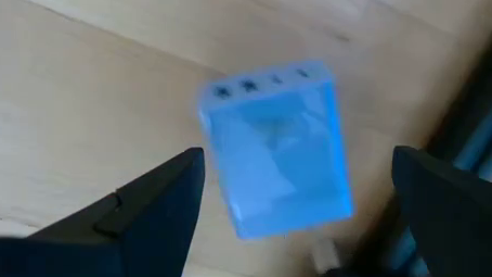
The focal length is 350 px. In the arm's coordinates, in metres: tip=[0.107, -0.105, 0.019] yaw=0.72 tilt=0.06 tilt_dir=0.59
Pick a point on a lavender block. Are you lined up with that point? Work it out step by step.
Lavender block: at (276, 153)
Where the gripper would land: (297, 142)
Gap right in the picture ≈ -0.007 m
Gap up in the picture ≈ -0.005 m
Picture right, in the arm's axes = (cos(yaw), sin(yaw)) = (cos(0.72), sin(0.72)) = (0.752, 0.659)
Picture up, in the arm's axes = (-sin(yaw), cos(yaw)) = (-0.659, 0.752)
Move = gap right × picture right + gap up × picture up = -0.007 × (0.752, 0.659) + (-0.005) × (-0.659, 0.752) = (-0.002, -0.008) m
Goal = tip + move = (0.107, -0.105) + (-0.002, -0.008) = (0.105, -0.113) m
Distance to move = √((-0.002)² + (-0.008)²) = 0.008 m
Lined up (within 0.02 m)? 0.008 < 0.02, so yes
